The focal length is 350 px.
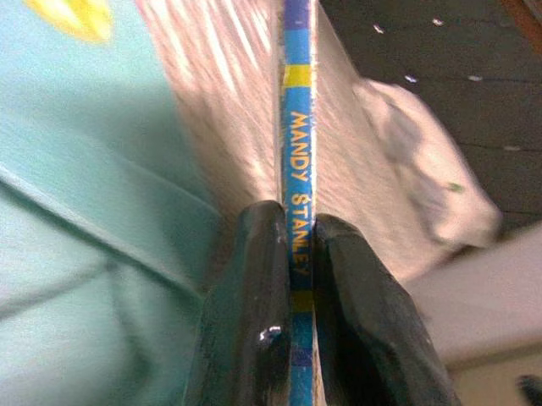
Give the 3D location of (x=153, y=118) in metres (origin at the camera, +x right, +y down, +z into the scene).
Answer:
(-0.064, -0.044, 0.181)

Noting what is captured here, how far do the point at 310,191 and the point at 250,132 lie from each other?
0.208 meters

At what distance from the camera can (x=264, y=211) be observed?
0.296 ft

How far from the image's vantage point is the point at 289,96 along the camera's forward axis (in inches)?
3.32

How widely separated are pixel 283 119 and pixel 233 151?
16.2 cm

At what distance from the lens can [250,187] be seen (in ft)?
0.784

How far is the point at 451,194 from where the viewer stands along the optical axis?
96.5 centimetres

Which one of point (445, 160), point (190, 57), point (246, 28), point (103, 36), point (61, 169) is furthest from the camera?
point (445, 160)

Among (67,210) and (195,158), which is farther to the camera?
(195,158)

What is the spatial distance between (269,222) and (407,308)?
0.037 meters

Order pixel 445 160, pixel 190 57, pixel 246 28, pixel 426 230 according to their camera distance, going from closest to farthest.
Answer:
pixel 190 57 < pixel 246 28 < pixel 426 230 < pixel 445 160

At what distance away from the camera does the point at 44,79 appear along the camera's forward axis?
5.22 inches

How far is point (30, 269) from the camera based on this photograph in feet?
0.301

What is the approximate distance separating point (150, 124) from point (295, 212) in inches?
4.75

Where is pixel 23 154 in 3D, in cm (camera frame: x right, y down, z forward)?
(-7.7, -1.5, 10.4)

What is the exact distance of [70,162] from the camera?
116 mm

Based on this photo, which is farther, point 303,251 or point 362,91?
point 362,91

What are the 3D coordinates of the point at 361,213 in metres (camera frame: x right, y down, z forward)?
(0.112, 0.014, 0.447)

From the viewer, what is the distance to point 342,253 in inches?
2.91

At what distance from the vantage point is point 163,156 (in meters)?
0.168

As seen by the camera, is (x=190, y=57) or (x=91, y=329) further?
(x=190, y=57)

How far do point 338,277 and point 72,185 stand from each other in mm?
91

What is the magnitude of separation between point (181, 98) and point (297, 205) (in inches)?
6.37
